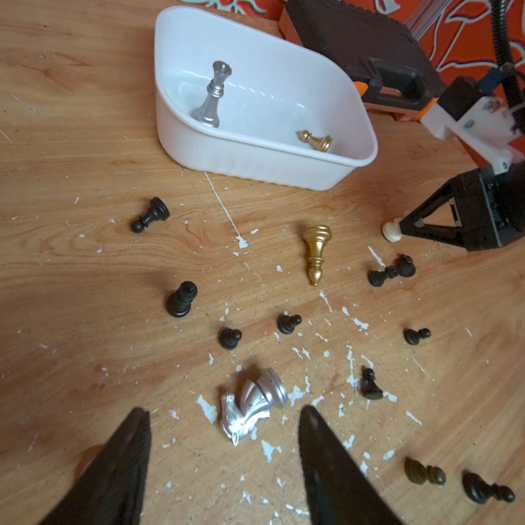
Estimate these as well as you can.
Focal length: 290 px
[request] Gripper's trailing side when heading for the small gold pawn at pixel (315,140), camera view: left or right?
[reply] Left
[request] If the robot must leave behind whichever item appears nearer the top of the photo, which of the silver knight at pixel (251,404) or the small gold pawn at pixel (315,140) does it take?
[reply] The silver knight
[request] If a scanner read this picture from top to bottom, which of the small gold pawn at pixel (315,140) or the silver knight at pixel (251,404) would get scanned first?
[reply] The small gold pawn
